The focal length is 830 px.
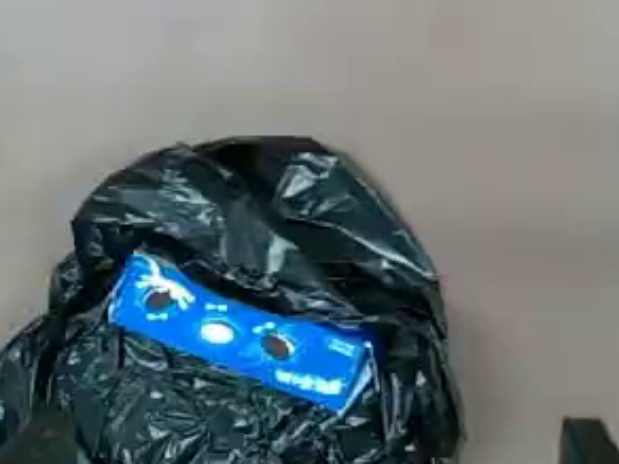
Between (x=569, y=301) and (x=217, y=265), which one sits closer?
(x=217, y=265)

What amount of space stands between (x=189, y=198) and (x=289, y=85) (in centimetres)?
13.3

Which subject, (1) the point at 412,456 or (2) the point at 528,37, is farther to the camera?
(1) the point at 412,456

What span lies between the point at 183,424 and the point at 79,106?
0.256m

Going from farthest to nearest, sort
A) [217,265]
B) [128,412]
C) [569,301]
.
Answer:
[128,412]
[569,301]
[217,265]

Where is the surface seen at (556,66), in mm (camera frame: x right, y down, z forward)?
(180, -120, 581)

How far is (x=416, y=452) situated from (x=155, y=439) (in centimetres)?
20.3

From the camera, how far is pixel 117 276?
591mm

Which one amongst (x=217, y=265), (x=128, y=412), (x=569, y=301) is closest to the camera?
(x=217, y=265)

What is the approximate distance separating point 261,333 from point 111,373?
0.147 meters

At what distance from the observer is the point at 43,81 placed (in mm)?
606

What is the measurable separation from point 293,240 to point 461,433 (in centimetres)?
19.4

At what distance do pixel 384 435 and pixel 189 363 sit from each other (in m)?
0.158

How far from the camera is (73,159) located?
619 millimetres

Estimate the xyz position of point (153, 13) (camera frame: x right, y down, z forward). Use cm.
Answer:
(-11.2, -15.7, 58.9)

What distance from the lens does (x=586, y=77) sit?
1.907 ft

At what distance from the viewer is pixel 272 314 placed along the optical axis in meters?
0.569

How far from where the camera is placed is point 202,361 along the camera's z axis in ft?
2.106

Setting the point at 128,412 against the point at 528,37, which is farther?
the point at 128,412

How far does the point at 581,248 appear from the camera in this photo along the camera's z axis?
61.1cm

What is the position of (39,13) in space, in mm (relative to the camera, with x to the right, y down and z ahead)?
(-194, -158, 595)

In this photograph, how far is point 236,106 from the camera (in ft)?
1.972

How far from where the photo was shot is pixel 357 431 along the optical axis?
25.40 inches
